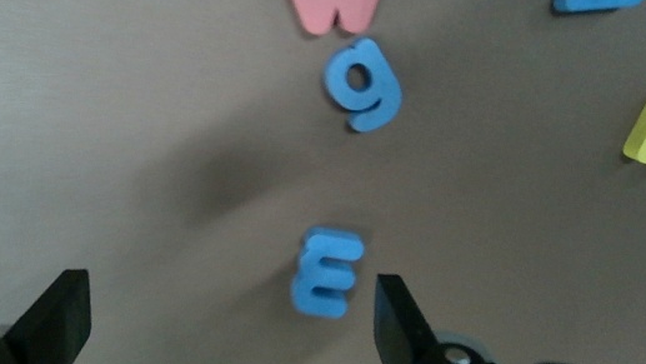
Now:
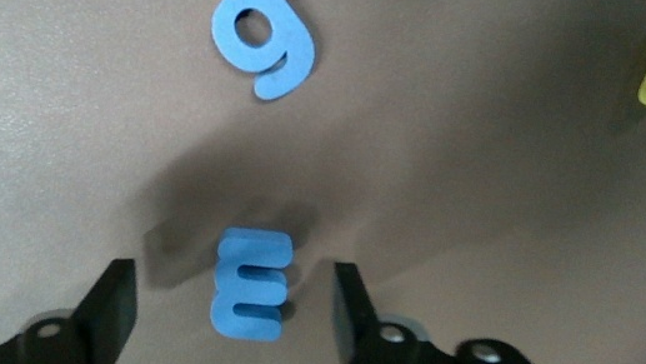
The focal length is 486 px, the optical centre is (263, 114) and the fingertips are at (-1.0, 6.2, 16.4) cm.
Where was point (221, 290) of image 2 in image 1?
[304, 275]
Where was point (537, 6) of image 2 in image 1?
[559, 80]
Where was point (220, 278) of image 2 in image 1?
[305, 266]
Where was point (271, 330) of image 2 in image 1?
[339, 309]
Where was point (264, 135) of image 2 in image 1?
[351, 157]
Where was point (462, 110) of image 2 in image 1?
[500, 150]
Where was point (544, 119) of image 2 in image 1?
[555, 162]
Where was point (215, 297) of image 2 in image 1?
[299, 280]
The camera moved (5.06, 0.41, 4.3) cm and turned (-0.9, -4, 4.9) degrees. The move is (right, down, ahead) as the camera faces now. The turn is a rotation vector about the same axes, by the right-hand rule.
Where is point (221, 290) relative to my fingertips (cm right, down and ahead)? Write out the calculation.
Match in image 1: (304, 275)
Lens distortion: small
Corrected for the turn = (304, 275) rotated by (0.9, 4, -4.9) degrees = (351, 262)
Shift in x = 351 - 221 = 130 px
Pixels from centre = 351 - 263 = 88 px
Depth = (focal length * move right - pixels from centre * move ahead) / shift = (486 * 5.06 - 88 * 4.3) / 130 = (2459.16 - 378.4) / 130 = 2080.76 / 130 = 16.0 cm
Right of the camera = (x - centre x) * depth / focal length = (221 - 263) * 16.0 / 486 = -1.4 cm
Down from the camera = (y - centre y) * depth / focal length = (290 - 114) * 16.0 / 486 = 5.8 cm
From the fingertips = (right, down, depth) - fingertips = (-1.4, 5.8, 16.0) - (-1.0, 6.2, 16.4) = (-0.4, -0.4, -0.4) cm
Would the fingertips close on that exact spot? yes
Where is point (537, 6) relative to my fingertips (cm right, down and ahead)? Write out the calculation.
Match in image 1: (559, 80)
Lens distortion: small
Corrected for the turn = (559, 80) rotated by (0.9, 4, -4.9) degrees = (604, 43)
Shift in x = 604 - 537 = 67 px
Pixels from centre = 604 - 263 = 341 px
Depth = (focal length * move right - pixels from centre * move ahead) / shift = (486 * 5.06 - 341 * 4.3) / 67 = (2459.16 - 1466.3) / 67 = 992.86 / 67 = 14.8 cm
Right of the camera = (x - centre x) * depth / focal length = (537 - 263) * 14.8 / 486 = 8.3 cm
Down from the camera = (y - centre y) * depth / focal length = (6 - 114) * 14.8 / 486 = -3.3 cm
From the fingertips = (right, down, depth) - fingertips = (8.3, -3.3, 14.8) - (-1.0, 6.2, 16.4) = (9.3, -9.5, -1.6) cm
Would the fingertips close on that exact spot? no
